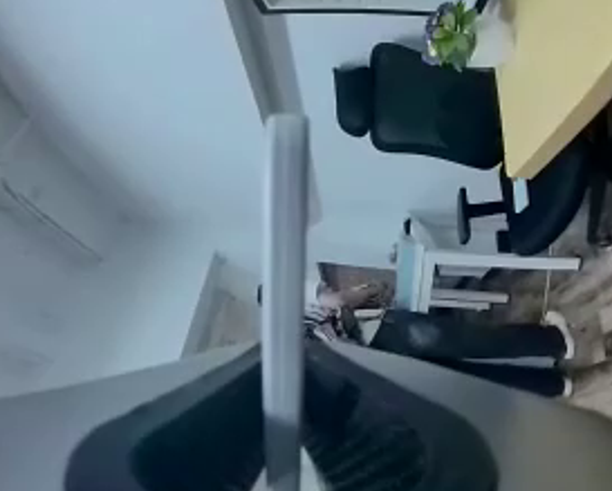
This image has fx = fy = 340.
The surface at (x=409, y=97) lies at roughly 115.8 cm from the camera.
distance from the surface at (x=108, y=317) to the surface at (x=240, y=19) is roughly 230.3 cm
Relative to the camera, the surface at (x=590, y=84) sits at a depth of 25.4 cm.
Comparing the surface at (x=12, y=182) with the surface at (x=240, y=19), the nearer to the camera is the surface at (x=240, y=19).
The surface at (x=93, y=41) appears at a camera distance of 112.7 cm.
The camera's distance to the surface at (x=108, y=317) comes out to 238.4 cm.
